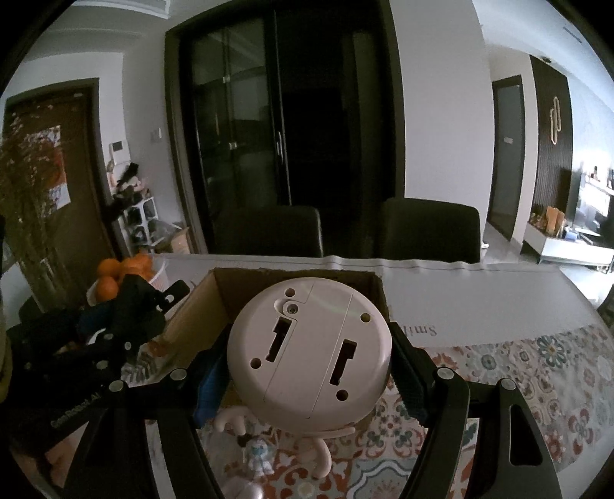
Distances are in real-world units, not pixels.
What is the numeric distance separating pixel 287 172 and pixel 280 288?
58.72 inches

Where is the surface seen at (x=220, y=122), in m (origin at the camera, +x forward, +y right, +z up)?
(1.333, -0.622, 0.976)

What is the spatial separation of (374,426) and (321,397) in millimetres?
251

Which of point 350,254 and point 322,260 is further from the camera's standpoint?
point 350,254

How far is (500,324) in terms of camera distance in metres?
0.35

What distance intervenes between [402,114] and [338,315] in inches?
53.08

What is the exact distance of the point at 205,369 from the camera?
0.245ft

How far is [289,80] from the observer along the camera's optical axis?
114.4 cm

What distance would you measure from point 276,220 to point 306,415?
0.67 metres

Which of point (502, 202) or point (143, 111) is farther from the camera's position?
point (502, 202)

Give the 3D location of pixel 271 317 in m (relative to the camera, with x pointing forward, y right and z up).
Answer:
(0.090, -0.015, -0.021)

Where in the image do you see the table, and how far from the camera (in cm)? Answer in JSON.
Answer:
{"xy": [480, 307], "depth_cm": 40.3}

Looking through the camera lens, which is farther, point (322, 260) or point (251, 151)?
point (251, 151)

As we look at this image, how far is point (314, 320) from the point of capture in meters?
0.09

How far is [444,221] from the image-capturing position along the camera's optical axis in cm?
68.6

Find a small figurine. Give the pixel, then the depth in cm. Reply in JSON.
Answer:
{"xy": [258, 459], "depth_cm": 20.0}

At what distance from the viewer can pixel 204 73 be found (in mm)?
1133

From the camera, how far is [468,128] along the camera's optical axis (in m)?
0.97

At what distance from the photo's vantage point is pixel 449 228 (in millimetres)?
683
